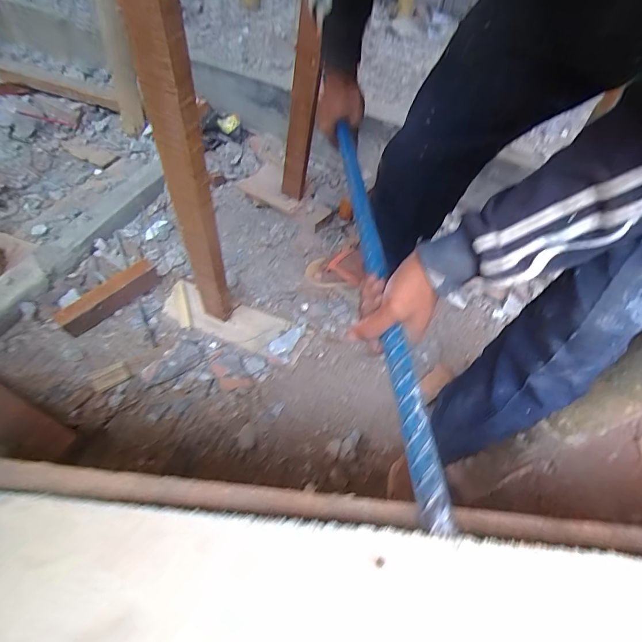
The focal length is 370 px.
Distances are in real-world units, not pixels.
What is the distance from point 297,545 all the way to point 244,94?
1.267 metres

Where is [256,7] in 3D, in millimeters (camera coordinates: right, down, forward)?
(-234, -1144, 1353)

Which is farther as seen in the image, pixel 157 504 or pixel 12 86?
pixel 12 86

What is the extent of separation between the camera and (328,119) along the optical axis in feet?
1.857

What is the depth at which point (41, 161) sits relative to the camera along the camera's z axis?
0.894m

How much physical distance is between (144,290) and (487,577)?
76.3 cm

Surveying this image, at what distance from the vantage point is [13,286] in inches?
26.03

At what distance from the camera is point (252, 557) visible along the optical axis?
8.75 inches

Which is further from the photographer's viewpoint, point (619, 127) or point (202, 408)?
point (202, 408)

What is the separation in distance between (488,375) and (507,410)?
4.7 cm

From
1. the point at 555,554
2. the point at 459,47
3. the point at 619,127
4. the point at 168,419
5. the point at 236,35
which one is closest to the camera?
the point at 555,554

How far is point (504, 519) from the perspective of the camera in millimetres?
268

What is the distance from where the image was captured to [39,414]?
59.8cm

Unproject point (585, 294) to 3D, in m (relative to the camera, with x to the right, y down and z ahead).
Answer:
(0.242, -0.025, 0.340)

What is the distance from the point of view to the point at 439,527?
240 millimetres

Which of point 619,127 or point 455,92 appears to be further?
point 455,92

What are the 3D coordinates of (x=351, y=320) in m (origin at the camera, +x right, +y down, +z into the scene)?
(0.070, -0.001, 0.853)

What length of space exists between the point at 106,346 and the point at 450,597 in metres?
0.703

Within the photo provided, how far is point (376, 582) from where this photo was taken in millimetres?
219

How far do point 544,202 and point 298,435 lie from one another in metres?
0.547

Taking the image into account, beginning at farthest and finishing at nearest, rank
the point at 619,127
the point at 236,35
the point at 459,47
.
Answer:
the point at 236,35, the point at 459,47, the point at 619,127

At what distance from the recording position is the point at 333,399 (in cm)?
74.0

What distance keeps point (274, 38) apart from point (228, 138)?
0.424 meters
